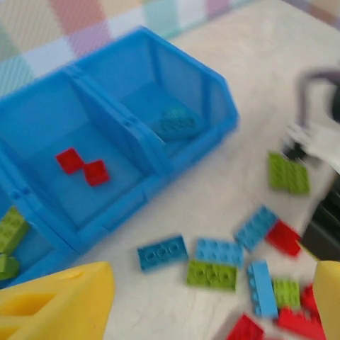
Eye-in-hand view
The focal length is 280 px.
Q1. From fingertips to the green brick at (x=210, y=275), what's the distance?
A1. The fingertips are 11.1 inches from the green brick at (x=210, y=275).

